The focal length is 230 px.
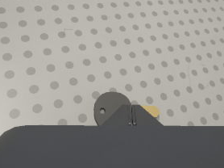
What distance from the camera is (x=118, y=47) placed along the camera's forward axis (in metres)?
0.19

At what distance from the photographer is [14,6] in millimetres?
174

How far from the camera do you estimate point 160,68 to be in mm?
191

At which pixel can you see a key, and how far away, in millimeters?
(113,103), 165 millimeters

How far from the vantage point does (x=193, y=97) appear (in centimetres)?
19.0
